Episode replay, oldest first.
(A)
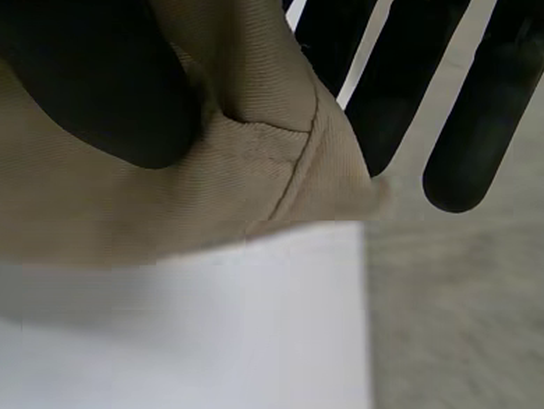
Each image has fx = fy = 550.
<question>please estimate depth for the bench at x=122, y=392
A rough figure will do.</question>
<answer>0.29 m</answer>
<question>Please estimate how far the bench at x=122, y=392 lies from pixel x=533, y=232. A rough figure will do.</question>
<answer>0.37 m</answer>
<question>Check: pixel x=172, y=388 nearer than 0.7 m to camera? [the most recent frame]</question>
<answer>yes</answer>
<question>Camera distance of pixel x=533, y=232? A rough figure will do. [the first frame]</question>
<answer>0.47 m</answer>
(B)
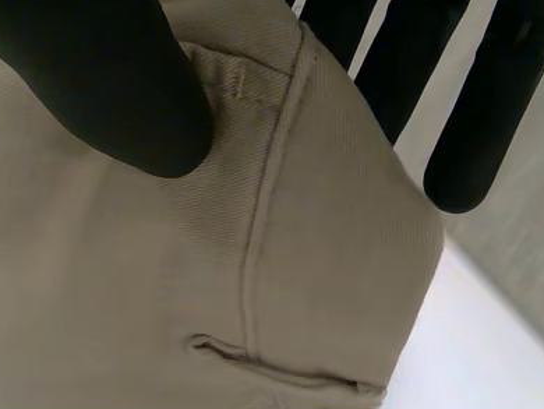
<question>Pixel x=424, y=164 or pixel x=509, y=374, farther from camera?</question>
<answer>pixel x=424, y=164</answer>
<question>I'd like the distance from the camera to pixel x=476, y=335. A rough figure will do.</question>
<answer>0.54 m</answer>
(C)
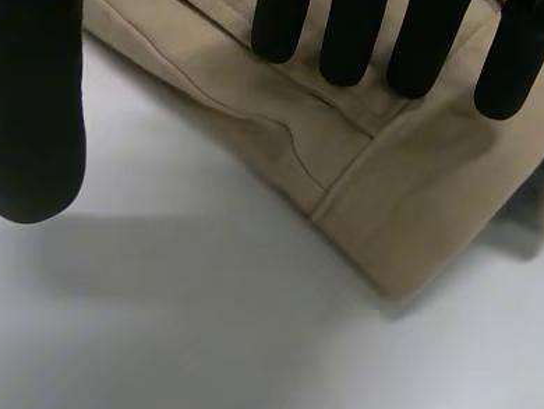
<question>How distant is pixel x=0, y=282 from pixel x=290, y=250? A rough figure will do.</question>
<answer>0.16 m</answer>
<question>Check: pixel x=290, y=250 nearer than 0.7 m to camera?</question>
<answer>yes</answer>
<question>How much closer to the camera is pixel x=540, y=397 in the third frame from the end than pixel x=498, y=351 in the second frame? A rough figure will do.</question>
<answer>0.12 m</answer>
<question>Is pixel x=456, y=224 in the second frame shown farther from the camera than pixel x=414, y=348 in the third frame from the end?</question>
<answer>yes</answer>
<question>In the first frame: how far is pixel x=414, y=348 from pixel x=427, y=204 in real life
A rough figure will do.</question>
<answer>0.14 m</answer>
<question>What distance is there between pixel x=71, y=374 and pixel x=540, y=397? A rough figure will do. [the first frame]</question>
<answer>0.34 m</answer>
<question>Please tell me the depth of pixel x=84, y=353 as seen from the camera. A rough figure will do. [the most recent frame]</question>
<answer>0.27 m</answer>
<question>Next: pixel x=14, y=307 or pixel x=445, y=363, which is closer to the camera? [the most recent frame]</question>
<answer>pixel x=14, y=307</answer>
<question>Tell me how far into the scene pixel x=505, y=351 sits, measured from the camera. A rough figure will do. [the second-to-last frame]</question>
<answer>0.54 m</answer>
